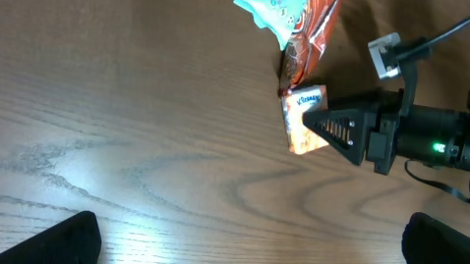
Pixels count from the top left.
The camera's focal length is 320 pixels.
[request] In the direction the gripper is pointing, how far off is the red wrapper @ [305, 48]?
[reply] Approximately 290 mm.
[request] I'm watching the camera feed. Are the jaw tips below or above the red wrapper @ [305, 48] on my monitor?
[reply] Below.
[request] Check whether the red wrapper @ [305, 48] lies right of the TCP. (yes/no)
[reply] yes
